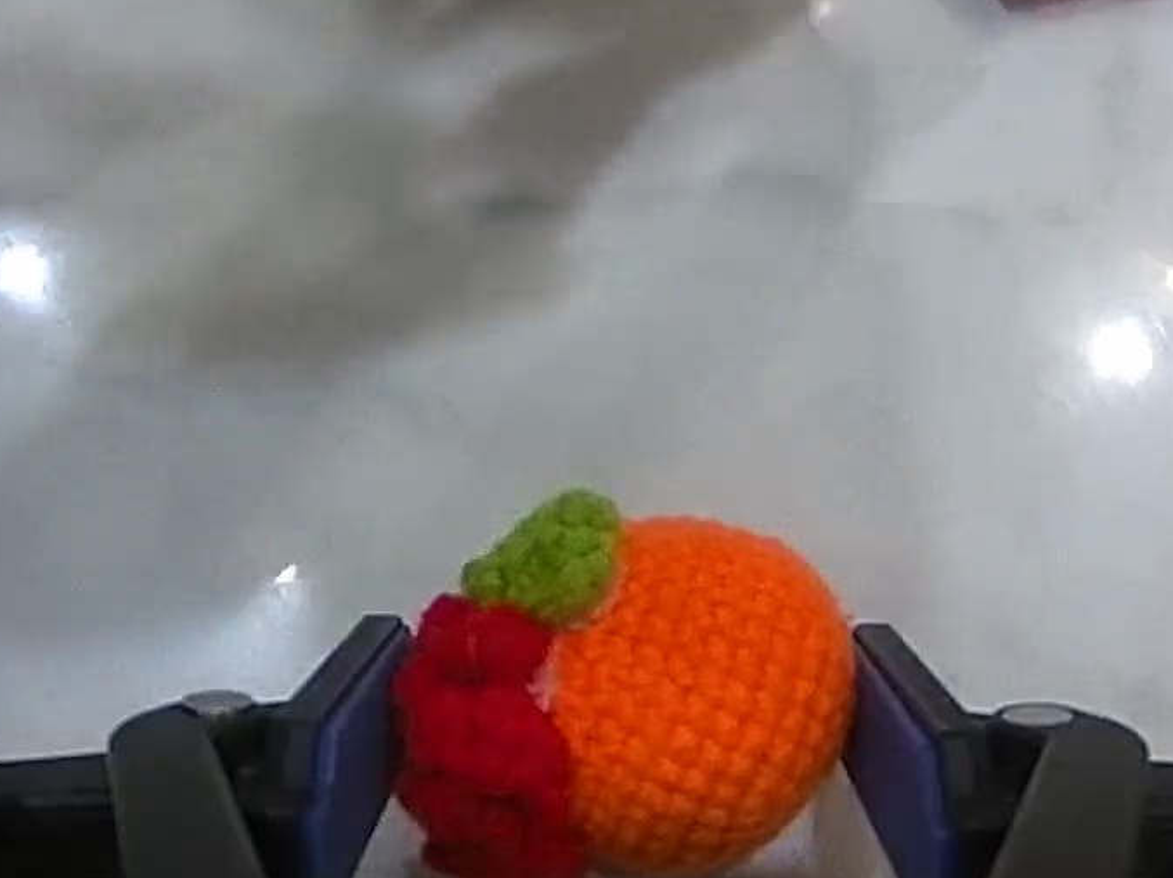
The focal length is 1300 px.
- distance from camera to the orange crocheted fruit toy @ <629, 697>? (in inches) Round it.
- 4 in.
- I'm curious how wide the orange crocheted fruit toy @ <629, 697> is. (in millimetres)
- 41 mm.
